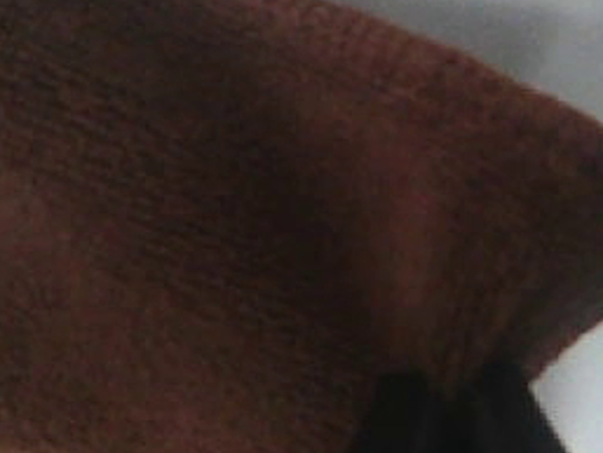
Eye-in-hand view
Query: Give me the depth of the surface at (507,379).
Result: approximately 114 mm
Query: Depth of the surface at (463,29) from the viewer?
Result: approximately 131 mm
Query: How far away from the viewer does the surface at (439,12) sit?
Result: approximately 130 mm
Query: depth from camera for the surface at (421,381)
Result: approximately 114 mm
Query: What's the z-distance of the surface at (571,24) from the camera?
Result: approximately 129 mm
